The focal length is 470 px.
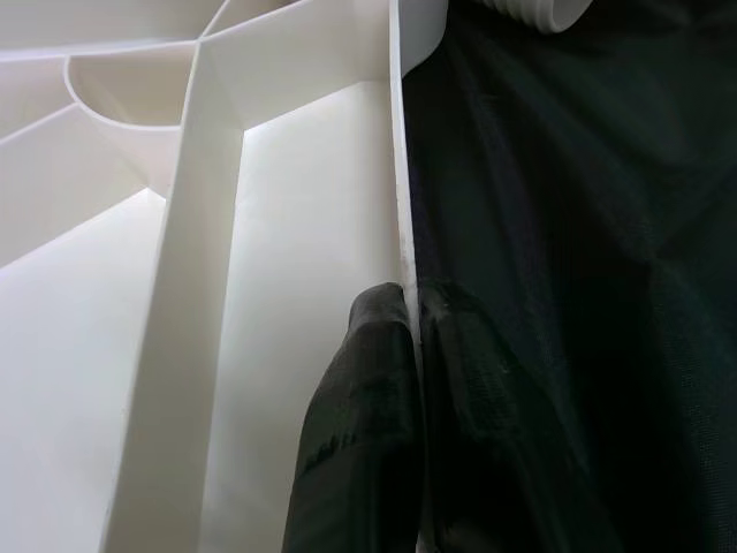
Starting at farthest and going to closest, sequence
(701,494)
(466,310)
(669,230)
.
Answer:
(669,230), (701,494), (466,310)

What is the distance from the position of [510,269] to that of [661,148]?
3.42 inches

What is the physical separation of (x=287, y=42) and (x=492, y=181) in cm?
9.4

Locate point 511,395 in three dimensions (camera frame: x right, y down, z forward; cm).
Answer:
(1.8, 1.5, 6.0)

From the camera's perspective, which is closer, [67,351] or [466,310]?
[466,310]

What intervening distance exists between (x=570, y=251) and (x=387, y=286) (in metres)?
0.10

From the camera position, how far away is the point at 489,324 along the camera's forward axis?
0.244 feet

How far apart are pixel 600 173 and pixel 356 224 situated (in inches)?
3.90

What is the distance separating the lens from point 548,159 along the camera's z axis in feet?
0.61

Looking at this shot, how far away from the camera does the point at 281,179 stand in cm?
18.3

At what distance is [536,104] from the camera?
0.20 metres

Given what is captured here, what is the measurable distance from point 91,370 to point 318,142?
0.382ft

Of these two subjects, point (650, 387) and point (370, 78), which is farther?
point (370, 78)

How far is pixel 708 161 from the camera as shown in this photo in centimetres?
18.4

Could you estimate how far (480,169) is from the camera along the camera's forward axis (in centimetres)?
18.8

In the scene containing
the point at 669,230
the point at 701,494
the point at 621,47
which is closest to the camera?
the point at 701,494

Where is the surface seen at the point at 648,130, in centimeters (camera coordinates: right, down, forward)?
(11.5, -6.0, 19.4)

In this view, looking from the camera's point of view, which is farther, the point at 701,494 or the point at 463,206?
the point at 463,206

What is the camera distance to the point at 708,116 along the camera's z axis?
19.6cm

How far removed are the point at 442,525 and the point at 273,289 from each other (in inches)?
4.23

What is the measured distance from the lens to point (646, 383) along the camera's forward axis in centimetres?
14.8

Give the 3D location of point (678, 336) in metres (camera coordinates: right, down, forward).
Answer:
(0.100, 0.020, 0.153)

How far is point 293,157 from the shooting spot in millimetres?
186
